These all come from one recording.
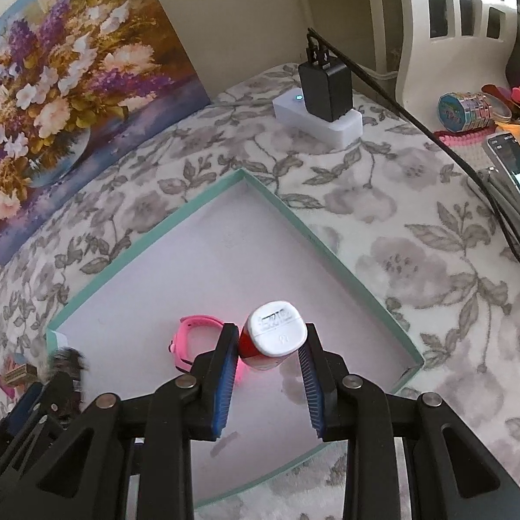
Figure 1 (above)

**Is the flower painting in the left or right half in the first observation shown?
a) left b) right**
a) left

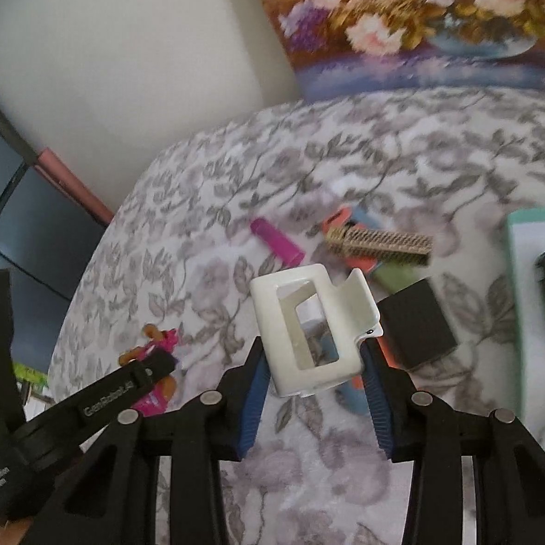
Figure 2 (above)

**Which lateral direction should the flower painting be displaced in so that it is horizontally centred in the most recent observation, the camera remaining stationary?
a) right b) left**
b) left

